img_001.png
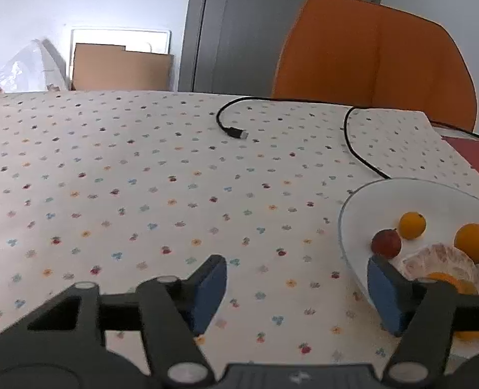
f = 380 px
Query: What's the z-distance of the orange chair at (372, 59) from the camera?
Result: 73.2 cm
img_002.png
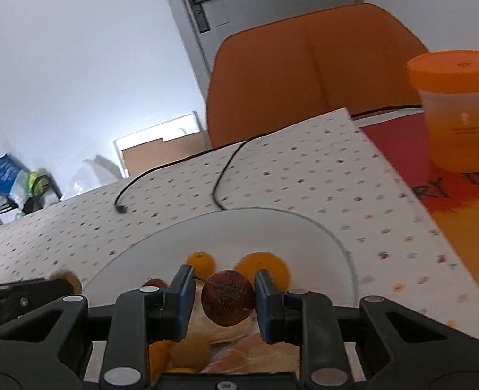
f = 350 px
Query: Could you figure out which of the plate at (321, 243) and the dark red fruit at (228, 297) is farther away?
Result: The plate
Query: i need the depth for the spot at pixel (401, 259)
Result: 23.8 cm
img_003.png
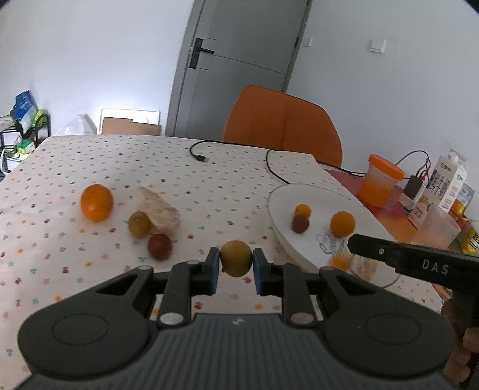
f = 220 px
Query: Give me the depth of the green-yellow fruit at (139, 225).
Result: 21.1 cm
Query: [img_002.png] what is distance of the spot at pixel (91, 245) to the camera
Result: 40.6 cm
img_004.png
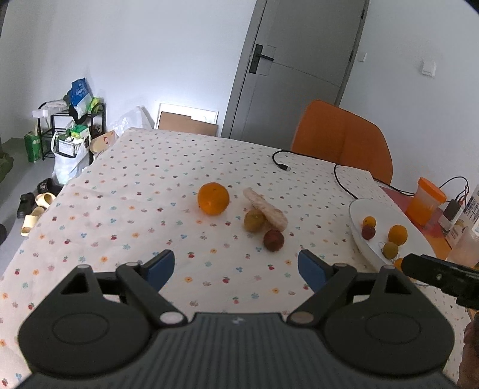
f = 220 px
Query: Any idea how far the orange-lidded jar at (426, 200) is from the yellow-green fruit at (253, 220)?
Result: 50.1 cm
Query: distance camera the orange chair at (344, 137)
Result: 78.9 cm
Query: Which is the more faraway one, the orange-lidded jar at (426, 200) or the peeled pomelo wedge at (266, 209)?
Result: The orange-lidded jar
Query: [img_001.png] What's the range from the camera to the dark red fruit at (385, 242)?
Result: 28.9 cm
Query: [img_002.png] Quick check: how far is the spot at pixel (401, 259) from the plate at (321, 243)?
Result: 6.5 cm
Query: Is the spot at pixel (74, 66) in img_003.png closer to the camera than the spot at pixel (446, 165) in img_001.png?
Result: No
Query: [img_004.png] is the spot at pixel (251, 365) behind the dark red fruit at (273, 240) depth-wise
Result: No
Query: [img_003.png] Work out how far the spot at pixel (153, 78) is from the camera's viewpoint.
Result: 135.2 cm
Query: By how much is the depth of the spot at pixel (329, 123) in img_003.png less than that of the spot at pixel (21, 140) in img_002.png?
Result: 99.3 cm
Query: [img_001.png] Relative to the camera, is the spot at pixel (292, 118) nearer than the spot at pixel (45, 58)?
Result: Yes
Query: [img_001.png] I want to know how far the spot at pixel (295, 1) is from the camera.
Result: 153.0 cm
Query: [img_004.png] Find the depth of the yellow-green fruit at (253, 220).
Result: 27.7 cm
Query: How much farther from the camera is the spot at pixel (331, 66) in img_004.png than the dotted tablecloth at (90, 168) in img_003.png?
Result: 114.6 cm
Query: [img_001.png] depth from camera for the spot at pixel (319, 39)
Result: 67.0 cm
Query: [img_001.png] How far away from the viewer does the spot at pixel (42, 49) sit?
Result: 134.8 cm
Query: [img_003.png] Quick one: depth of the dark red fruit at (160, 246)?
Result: 19.8 cm
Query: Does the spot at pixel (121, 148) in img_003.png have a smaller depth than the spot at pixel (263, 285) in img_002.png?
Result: No
